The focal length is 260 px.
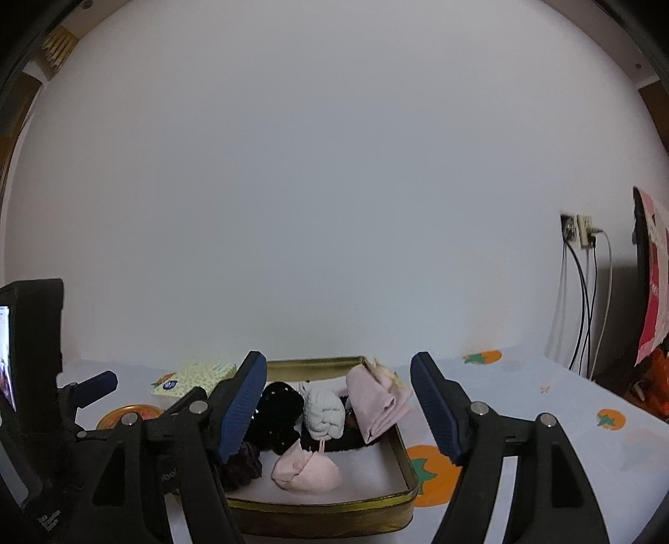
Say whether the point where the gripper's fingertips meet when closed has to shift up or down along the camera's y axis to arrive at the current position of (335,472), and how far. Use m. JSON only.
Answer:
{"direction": "down", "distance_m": 0.119}

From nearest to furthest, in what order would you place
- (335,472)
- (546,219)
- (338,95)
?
(335,472) → (338,95) → (546,219)

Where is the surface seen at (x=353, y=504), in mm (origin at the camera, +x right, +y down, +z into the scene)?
(12, 148, 128)

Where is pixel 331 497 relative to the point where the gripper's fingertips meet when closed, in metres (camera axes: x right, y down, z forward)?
(-0.005, 0.140, 0.032)

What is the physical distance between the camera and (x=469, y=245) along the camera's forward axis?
20.34 inches

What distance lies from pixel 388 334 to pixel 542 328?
0.505 meters

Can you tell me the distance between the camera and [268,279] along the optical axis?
0.517 metres

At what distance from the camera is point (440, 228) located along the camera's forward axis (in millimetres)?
507

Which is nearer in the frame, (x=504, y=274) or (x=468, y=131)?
(x=468, y=131)

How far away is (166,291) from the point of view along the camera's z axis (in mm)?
513

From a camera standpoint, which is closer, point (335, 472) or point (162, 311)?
point (335, 472)

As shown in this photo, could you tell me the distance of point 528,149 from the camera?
453 mm

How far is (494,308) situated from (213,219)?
2.237 ft

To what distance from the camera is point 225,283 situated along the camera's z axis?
20.26 inches

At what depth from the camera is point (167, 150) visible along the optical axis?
43.0 cm

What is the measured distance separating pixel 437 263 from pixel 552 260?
388mm

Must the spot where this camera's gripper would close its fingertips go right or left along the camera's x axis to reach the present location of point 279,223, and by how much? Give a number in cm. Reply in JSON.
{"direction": "left", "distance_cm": 11.5}

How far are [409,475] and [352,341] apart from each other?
0.389 m

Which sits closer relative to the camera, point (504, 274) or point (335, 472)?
point (335, 472)

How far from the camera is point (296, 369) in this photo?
50.1cm

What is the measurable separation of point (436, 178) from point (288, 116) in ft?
1.088

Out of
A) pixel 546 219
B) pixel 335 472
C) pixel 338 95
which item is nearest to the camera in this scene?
pixel 335 472

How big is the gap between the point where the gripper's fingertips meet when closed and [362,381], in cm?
16.0

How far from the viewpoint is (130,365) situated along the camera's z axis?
20.73 inches

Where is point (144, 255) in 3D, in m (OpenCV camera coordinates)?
(-0.462, -0.075, 0.489)

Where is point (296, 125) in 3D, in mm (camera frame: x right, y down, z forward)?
(-79, -323, 438)

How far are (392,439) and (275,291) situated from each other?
1.246ft
